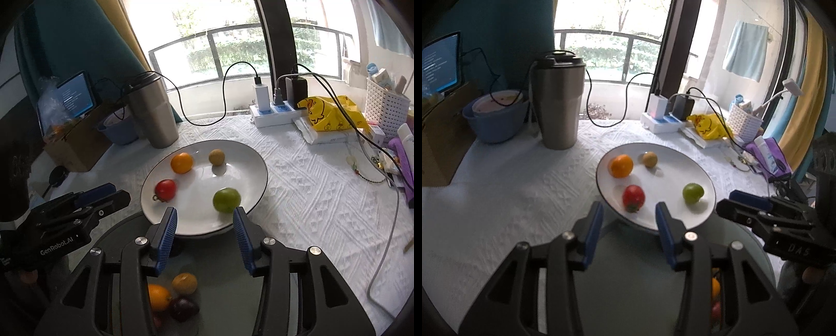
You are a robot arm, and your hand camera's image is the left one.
**Checking: how far is the dark bowl at column 124, row 227 from my camera right now?
(A) 5.5 inches
(B) 8.4 inches**
B

**Distance of the yellow bag at column 333, row 113 from the lens?
(A) 1.7 inches
(B) 7.5 inches
(C) 3.5 inches**
B

**Which sits in front relative to the camera, the white power strip at column 274, row 113 or the green fruit at column 227, row 199?
(A) the green fruit
(B) the white power strip**
A

**How far into the scene is point column 90, row 183, counting from the camera?
(A) 13.0 inches
(B) 7.3 inches**
A

**Which is farther away in this picture, point column 209, row 280 or point column 208, row 64?
(A) point column 209, row 280
(B) point column 208, row 64**
B

**Is the white patterned tablecloth at column 311, row 181 nearer than 11 inches to the camera or not?
(A) No
(B) Yes**
B

